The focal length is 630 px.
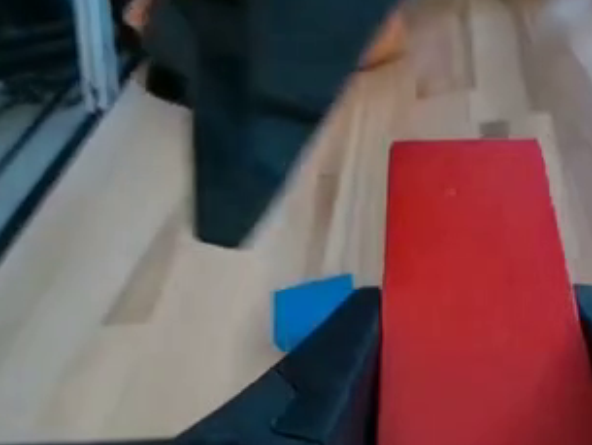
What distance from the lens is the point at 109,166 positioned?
50.0 centimetres

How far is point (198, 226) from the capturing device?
13.7 centimetres

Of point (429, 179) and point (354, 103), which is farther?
point (354, 103)

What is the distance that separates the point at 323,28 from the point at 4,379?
32.4cm

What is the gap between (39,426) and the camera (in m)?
0.331

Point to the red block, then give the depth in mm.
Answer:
(484, 300), 94 mm

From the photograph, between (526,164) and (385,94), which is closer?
(526,164)

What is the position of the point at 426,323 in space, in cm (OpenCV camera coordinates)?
(2.0, 1.5, 9.3)

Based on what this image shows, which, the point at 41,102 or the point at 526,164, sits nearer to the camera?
the point at 526,164

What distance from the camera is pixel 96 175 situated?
1.630 feet

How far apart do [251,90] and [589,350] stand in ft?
0.206

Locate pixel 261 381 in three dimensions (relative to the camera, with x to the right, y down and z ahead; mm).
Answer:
(-4, 18, 75)

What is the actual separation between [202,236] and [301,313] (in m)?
0.161

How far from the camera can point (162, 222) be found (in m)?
0.423

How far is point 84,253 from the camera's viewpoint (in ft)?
1.399

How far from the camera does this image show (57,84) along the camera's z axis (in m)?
3.004

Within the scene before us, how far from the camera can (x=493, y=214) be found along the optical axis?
105mm

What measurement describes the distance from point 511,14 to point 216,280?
12.12 inches
